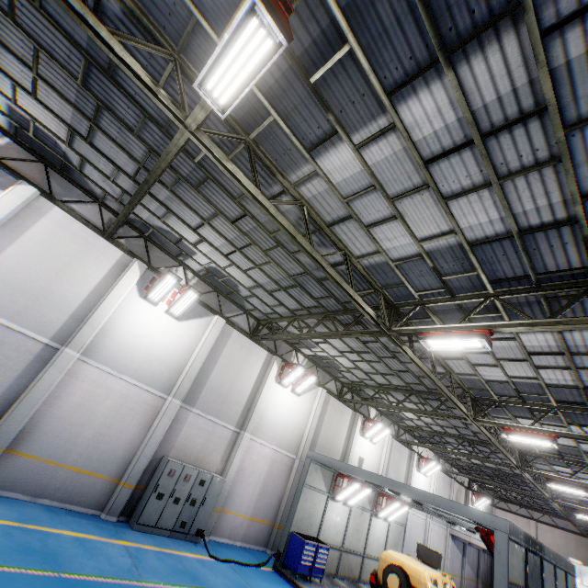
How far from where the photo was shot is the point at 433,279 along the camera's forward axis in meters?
8.20

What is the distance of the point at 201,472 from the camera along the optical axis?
11.6 metres

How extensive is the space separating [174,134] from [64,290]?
676cm

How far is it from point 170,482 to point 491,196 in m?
13.2

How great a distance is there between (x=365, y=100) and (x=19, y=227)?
1104cm

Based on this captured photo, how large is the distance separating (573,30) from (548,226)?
3.22m

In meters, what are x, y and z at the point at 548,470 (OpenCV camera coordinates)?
(16.18, 11.22, 18.66)

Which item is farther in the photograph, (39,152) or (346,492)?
(346,492)

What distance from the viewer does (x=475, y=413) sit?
43.2ft

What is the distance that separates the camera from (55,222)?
33.2ft

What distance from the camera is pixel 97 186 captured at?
10336mm

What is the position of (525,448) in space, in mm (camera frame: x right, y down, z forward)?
(13312, 8919, 16938)

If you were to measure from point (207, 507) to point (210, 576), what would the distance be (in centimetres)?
269

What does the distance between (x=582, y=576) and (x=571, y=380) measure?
21387 mm

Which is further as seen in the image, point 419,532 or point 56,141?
point 419,532

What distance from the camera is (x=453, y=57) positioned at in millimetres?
4254

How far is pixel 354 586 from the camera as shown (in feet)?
44.0

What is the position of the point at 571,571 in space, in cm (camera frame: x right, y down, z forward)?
(1190, 1194, 1263)

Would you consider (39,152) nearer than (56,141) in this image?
No

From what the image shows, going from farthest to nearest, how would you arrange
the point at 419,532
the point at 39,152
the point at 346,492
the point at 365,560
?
the point at 419,532, the point at 365,560, the point at 346,492, the point at 39,152

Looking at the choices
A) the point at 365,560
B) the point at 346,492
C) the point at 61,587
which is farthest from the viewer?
the point at 365,560

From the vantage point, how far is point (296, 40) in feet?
15.7

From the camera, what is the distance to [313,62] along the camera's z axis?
4.94m
